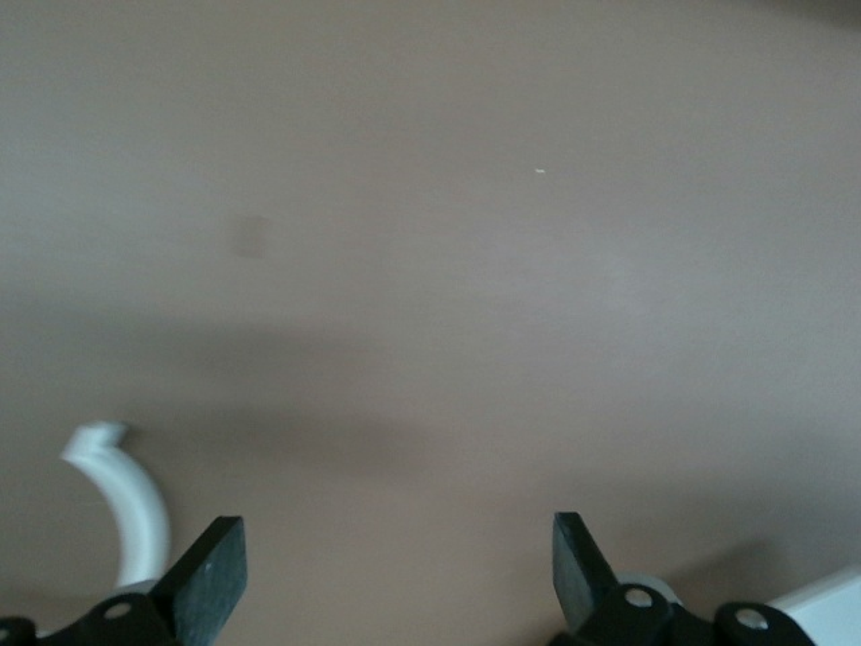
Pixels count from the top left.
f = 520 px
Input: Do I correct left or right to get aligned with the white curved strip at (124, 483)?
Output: Left, judging by the image.
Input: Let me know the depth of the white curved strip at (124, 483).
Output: About 36.4 centimetres.
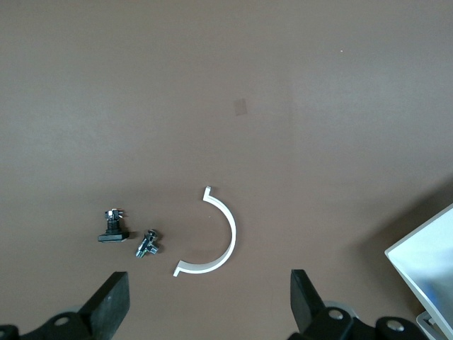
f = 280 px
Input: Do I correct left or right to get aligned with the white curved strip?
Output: Left, judging by the image.
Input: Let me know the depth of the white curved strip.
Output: About 56.1 centimetres.
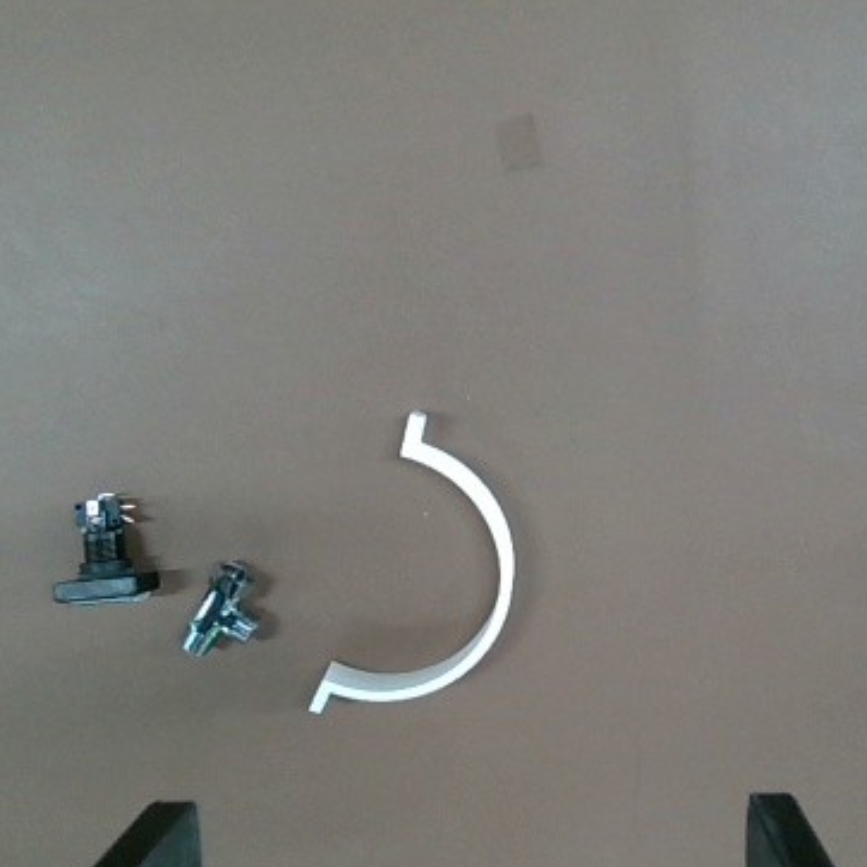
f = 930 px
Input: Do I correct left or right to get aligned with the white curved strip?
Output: Left, judging by the image.
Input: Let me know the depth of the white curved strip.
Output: About 57.5 centimetres.
